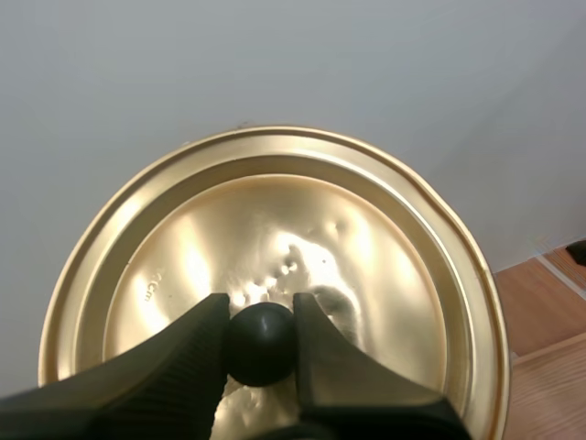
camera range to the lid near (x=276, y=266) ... 14.4 cm.
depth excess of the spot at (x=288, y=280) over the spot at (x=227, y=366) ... 2.6 cm.
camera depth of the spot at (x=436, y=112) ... 39.1 cm.
